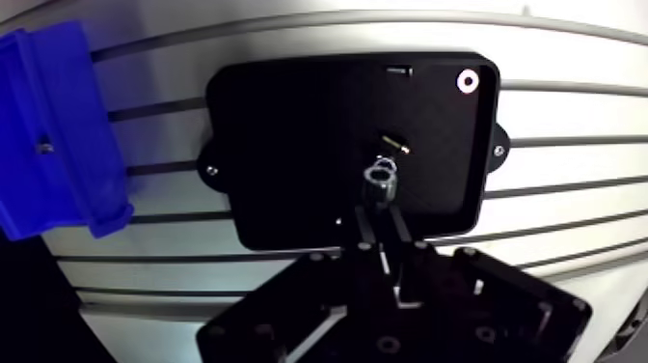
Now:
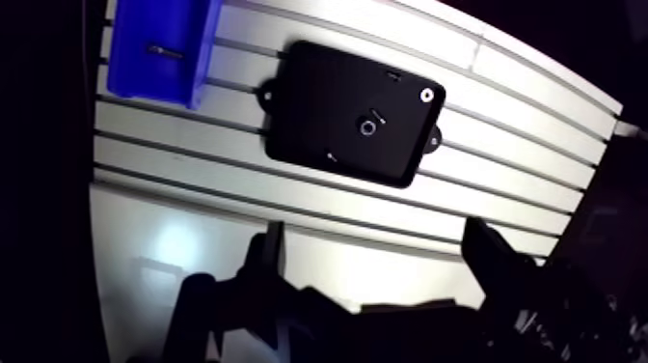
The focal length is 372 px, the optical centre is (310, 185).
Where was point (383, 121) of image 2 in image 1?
[406, 149]
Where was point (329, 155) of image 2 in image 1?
[337, 221]
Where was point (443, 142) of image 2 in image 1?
[512, 145]
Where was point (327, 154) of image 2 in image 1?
[334, 221]
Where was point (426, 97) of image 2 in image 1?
[468, 85]
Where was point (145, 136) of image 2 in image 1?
[103, 253]
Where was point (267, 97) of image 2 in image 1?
[211, 171]
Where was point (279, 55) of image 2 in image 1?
[206, 102]
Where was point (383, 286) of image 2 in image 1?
hidden
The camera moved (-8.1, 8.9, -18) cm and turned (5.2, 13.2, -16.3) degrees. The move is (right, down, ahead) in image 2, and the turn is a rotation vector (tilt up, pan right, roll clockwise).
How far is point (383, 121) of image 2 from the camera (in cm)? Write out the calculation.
Match in image 1: (406, 149)
Lens distortion: small
Corrected for the turn = (406, 149) rotated by (-5.2, -13.2, 16.3) degrees = (320, 199)
Disparity in y = 199 - 121 = 78 px
Pixels from centre = 199 - 185 = 14 px
Depth = (focal length * move down - pixels from centre * move ahead) / disparity = (372 * 8.9 - 14 * (-18)) / 78 = (3310.8 - (-252)) / 78 = 3562.8 / 78 = 45.7 cm
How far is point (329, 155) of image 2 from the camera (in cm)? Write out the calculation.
Match in image 1: (337, 221)
Lens distortion: small
Corrected for the turn = (337, 221) rotated by (-5.2, -13.2, 16.3) degrees = (235, 250)
Disparity in y = 250 - 155 = 95 px
Pixels from centre = 250 - 185 = 65 px
Depth = (focal length * move down - pixels from centre * move ahead) / disparity = (372 * 8.9 - 65 * (-18)) / 95 = (3310.8 - (-1170)) / 95 = 4480.8 / 95 = 47.2 cm
